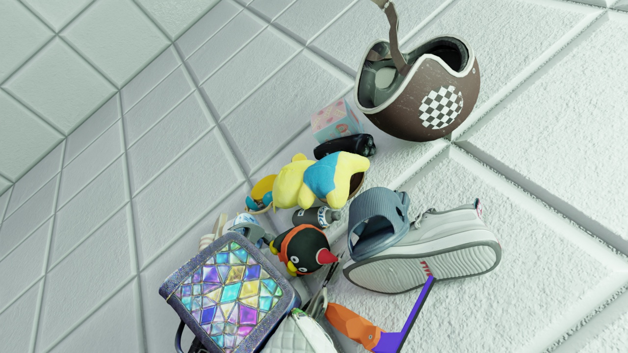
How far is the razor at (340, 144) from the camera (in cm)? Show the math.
Edge pixels: (313, 150), (376, 147)
Actual size parallel to the image plane ≈ 14.1 cm
Apparent size = sqrt((376 - 313)^2 + (150 - 147)^2) = 63 px
Focal length ≈ 450 px
Depth = focal length * actual size / apparent size = 450 * 14.1 / 63 = 100.7 cm
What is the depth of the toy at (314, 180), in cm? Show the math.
Edge pixels: (280, 169), (368, 169)
Actual size parallel to the image plane ≈ 18.3 cm
Apparent size = 368 - 280 = 88 px
Depth = focal length * actual size / apparent size = 450 * 18.3 / 88 = 93.6 cm
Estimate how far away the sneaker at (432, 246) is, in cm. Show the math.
Edge pixels: (343, 271), (495, 235)
Actual size parallel to the image plane ≈ 25.9 cm
Apparent size = sqrt((495 - 343)^2 + (271 - 235)^2) = 156 px
Depth = focal length * actual size / apparent size = 450 * 25.9 / 156 = 74.7 cm
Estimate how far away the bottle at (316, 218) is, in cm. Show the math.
Edge pixels: (292, 217), (340, 217)
Actual size parallel to the image plane ≈ 10.1 cm
Apparent size = 340 - 292 = 48 px
Depth = focal length * actual size / apparent size = 450 * 10.1 / 48 = 94.7 cm
